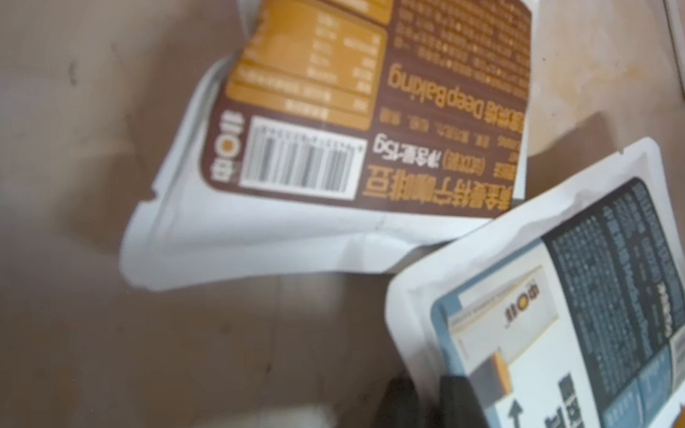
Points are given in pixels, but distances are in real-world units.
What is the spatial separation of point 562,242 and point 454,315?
1.58 inches

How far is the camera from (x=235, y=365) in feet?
0.301

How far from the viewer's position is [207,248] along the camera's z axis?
2.98 inches

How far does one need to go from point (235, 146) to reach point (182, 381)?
44mm

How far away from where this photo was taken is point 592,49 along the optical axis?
0.151 meters

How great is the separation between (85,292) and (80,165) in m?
0.021

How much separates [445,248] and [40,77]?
0.082 m

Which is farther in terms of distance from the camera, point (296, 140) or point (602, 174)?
point (602, 174)

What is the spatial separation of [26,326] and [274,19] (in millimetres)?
61

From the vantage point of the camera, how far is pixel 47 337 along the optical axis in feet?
0.263

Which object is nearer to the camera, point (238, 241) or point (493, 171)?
point (238, 241)

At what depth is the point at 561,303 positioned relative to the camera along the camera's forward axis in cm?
10.7

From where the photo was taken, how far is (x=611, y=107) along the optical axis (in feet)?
0.505

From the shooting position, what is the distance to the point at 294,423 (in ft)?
0.315

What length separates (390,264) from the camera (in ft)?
0.308

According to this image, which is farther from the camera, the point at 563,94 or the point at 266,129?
the point at 563,94

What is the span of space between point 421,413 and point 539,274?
0.044 m

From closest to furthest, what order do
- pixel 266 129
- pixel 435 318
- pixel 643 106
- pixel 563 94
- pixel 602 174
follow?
1. pixel 266 129
2. pixel 435 318
3. pixel 602 174
4. pixel 563 94
5. pixel 643 106

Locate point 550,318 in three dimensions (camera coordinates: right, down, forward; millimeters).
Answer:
(57, 27, 106)

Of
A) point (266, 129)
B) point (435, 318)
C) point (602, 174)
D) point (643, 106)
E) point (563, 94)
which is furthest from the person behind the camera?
point (643, 106)

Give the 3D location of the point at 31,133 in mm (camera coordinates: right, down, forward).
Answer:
(-50, -13, 79)

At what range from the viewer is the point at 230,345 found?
0.300ft

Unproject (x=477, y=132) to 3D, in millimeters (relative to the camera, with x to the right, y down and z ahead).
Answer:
(33, -18, 93)
